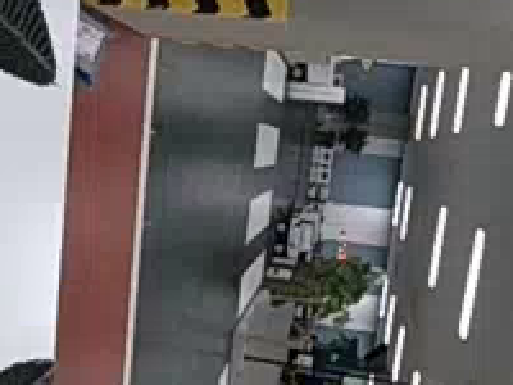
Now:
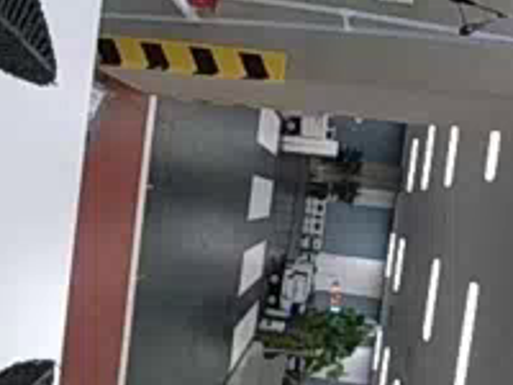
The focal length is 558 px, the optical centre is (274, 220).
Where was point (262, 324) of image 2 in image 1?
[269, 272]
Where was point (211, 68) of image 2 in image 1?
[212, 6]
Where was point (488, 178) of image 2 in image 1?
[498, 124]
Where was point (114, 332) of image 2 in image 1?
[121, 277]
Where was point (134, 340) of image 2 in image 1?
[142, 285]
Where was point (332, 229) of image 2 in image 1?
[339, 179]
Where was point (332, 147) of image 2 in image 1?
[339, 94]
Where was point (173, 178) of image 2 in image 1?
[176, 123]
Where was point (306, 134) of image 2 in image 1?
[312, 81]
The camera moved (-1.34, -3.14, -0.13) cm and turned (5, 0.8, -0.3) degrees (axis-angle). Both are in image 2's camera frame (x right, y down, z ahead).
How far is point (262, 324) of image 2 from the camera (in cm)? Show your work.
Match in image 1: (269, 272)
Lens distortion: small
Corrected for the turn = (269, 272) rotated by (-5, -0.8, 0.3) degrees = (261, 322)
Shift in y = 322 - 324 = -2 px, too small to triangulate
Estimated depth ≈ 895.3 cm
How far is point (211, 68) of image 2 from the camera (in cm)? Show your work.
Match in image 1: (212, 6)
Lens distortion: small
Corrected for the turn = (212, 6) rotated by (-5, -0.8, 0.3) degrees = (207, 60)
Shift in y = 60 - 68 = -8 px, too small to triangulate
Estimated depth ≈ 206.1 cm
